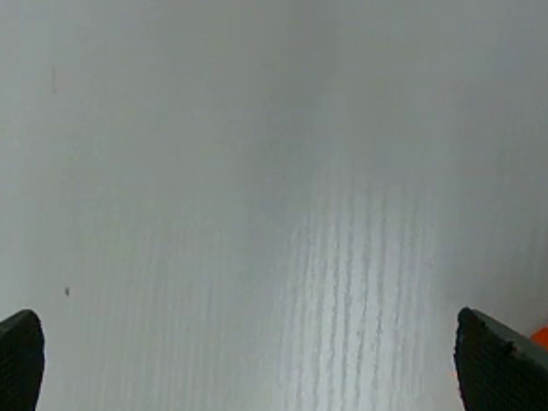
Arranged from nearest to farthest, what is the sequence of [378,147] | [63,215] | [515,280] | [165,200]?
[515,280]
[378,147]
[165,200]
[63,215]

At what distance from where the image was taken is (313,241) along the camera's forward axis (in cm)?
27.1

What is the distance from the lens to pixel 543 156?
23.7 cm

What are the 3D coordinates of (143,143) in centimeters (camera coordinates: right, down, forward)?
(-5.6, -2.6, 30.7)

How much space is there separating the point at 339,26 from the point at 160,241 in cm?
11.3

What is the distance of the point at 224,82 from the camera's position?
0.291 meters

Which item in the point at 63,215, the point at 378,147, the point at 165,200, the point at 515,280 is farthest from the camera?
the point at 63,215

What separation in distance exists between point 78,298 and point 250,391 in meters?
0.093

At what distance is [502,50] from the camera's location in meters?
0.244

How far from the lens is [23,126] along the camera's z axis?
33.8 centimetres

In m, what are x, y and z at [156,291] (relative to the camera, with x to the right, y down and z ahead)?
(-0.049, 0.036, 0.301)

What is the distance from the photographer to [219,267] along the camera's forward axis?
0.288 meters

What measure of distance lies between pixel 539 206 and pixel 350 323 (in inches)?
3.02

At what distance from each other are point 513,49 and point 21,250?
9.08 inches

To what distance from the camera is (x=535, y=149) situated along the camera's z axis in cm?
23.8

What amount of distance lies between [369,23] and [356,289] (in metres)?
0.097

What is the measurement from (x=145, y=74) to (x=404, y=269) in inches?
5.42

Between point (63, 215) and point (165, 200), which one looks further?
point (63, 215)

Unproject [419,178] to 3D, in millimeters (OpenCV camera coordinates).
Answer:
(51, -9, 255)

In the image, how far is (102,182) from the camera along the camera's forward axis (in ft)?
1.037

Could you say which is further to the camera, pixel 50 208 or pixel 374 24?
pixel 50 208

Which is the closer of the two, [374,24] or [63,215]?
[374,24]

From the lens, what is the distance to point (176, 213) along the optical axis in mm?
298
